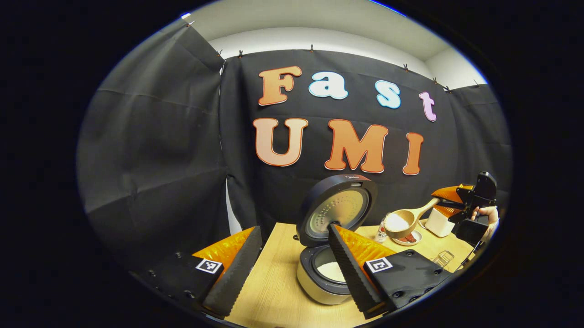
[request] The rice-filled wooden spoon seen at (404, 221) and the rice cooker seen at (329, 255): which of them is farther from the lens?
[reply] The rice cooker.
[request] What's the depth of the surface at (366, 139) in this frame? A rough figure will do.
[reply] Roughly 74 centimetres.
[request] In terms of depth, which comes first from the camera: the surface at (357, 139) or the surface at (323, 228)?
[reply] The surface at (323, 228).
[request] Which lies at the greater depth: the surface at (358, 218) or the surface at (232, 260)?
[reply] The surface at (358, 218).
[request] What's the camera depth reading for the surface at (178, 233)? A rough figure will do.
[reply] Roughly 45 centimetres.
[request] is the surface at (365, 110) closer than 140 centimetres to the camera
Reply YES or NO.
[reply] YES.
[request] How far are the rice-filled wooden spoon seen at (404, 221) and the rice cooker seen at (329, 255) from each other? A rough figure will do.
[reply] Roughly 27 centimetres.
